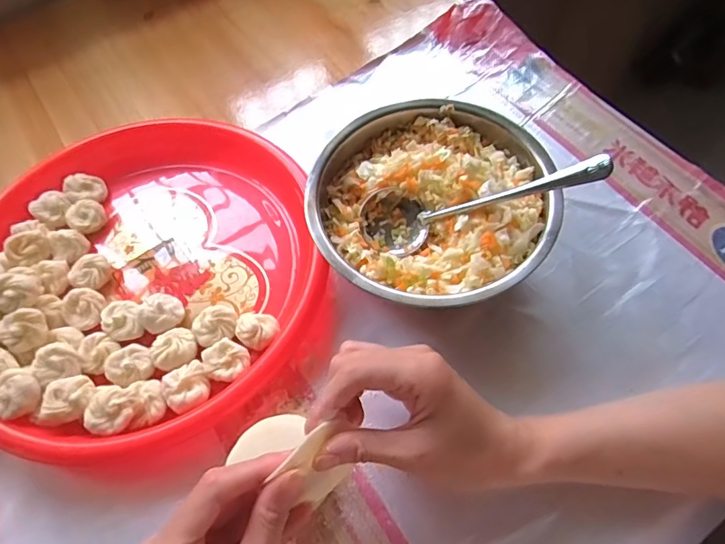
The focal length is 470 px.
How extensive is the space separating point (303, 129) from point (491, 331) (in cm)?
28.4

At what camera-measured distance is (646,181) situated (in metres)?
0.423

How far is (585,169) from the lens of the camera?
0.294m

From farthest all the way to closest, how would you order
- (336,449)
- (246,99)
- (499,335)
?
(246,99)
(499,335)
(336,449)

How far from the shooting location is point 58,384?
1.098 ft

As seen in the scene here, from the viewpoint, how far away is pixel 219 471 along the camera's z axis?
24.2cm

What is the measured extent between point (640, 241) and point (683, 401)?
0.497ft

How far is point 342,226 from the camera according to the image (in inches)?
14.46

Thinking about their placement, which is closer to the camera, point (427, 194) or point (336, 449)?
point (336, 449)

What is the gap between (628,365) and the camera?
0.343 metres

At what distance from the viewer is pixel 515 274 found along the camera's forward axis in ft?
1.003

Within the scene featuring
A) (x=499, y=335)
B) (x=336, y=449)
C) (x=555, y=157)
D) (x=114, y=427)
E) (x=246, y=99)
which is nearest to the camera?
(x=336, y=449)

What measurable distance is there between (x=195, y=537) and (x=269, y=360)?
5.14 inches

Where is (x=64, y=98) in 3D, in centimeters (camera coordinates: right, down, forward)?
(-33.1, -19.3, 54.0)

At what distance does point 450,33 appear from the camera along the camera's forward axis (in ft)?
1.748

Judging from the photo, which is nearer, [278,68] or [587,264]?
[587,264]

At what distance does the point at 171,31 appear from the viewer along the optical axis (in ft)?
1.929

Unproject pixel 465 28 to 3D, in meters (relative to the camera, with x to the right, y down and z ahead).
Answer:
(0.119, -0.279, 0.531)

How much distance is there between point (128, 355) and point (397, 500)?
221 mm

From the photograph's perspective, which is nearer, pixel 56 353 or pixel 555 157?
pixel 56 353

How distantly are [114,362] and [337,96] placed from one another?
33.6 centimetres

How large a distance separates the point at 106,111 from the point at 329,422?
45.6 cm

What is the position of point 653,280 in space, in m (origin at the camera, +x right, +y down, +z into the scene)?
(0.237, 0.007, 0.368)
